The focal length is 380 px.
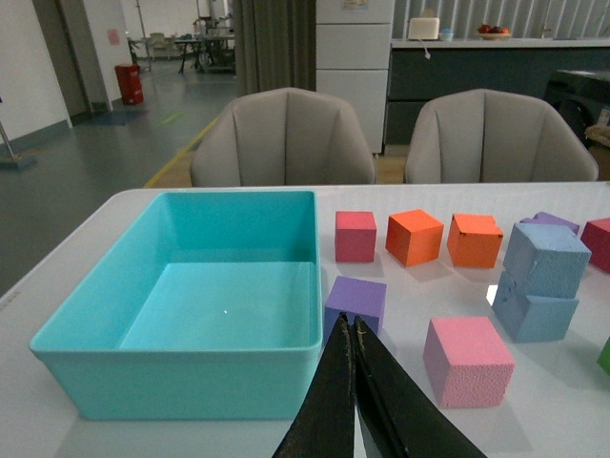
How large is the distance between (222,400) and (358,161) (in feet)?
2.391

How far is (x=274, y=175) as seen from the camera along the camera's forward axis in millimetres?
1083

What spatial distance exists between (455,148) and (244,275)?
72.2 cm

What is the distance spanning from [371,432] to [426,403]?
0.015 metres

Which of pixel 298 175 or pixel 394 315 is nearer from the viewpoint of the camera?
pixel 394 315

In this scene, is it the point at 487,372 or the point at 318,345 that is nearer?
the point at 318,345

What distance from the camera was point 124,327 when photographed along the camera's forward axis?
0.453m

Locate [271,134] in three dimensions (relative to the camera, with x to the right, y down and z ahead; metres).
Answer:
(-0.093, -0.279, 1.056)

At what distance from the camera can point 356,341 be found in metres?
0.087

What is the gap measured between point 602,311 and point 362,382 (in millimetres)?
557

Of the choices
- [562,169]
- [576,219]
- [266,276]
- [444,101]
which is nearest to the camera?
[266,276]

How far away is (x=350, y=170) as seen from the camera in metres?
0.969

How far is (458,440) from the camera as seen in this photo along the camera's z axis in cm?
6.1

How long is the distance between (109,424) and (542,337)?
18.59 inches

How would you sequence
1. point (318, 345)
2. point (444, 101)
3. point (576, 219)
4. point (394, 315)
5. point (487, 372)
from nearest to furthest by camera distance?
point (318, 345), point (487, 372), point (394, 315), point (576, 219), point (444, 101)

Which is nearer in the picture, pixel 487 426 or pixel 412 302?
pixel 487 426

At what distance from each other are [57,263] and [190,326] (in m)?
0.293

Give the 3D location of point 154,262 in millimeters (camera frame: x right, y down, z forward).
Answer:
(-214, 40, 544)

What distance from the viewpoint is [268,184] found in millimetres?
1088

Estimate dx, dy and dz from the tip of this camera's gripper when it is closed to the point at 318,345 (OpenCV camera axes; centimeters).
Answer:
(0.2, 6.6, 19.9)

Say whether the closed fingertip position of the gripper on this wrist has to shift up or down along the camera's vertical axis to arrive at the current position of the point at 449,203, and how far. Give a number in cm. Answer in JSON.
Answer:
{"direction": "up", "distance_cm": 8.5}

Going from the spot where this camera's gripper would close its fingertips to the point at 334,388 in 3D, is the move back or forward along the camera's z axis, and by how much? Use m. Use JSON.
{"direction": "back", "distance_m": 0.029}

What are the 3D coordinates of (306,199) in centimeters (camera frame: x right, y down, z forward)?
(0.3, -5.2, 57.5)

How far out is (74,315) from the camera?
14.15 inches

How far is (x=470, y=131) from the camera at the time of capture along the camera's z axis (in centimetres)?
101.2

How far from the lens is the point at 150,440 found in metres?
0.345

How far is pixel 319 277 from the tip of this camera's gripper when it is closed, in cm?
26.6
